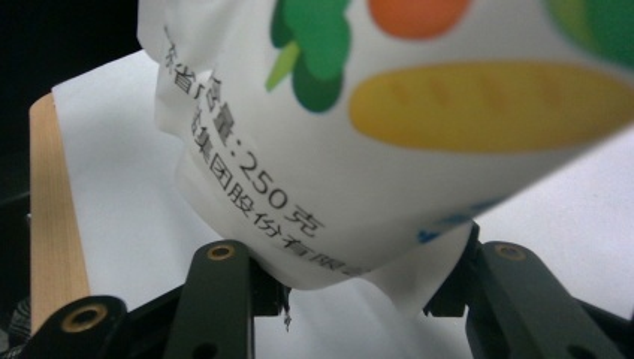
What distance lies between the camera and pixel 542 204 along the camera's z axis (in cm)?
14.2

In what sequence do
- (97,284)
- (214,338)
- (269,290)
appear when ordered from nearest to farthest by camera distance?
(214,338)
(269,290)
(97,284)

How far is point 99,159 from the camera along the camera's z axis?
0.716 feet

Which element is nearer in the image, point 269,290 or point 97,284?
point 269,290

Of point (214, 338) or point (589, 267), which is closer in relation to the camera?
point (214, 338)

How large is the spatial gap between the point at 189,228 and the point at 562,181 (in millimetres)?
182

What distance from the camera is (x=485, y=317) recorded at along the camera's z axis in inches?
2.65

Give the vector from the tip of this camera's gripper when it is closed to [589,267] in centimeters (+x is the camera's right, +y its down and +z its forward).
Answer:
(9.5, 2.5, 0.9)

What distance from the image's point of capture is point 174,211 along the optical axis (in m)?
0.177

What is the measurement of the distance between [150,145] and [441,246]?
0.685 feet

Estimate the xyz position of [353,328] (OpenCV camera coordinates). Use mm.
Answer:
(14, 56, 122)

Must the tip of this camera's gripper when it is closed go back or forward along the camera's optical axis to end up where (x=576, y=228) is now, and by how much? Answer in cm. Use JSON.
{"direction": "forward", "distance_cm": 2.0}

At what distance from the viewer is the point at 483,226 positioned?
14.0 centimetres

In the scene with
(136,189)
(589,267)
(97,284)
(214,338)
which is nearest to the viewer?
(214,338)

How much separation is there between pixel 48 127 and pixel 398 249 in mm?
344

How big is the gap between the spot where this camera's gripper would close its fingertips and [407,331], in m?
0.053

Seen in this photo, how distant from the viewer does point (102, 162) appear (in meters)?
0.215

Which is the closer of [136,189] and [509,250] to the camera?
[509,250]

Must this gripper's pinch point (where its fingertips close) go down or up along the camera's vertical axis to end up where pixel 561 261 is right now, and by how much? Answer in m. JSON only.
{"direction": "down", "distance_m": 0.023}

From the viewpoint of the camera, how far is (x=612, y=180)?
14.4cm

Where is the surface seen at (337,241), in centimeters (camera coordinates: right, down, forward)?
(0.4, 1.2, 6.3)

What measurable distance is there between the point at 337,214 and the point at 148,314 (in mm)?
43

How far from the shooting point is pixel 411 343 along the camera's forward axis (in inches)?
4.53

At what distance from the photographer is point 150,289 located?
0.148 m

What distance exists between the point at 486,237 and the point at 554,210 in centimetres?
3.3

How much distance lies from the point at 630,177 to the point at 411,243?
14.9 cm

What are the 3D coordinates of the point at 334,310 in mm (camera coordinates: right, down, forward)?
(7, 51, 127)
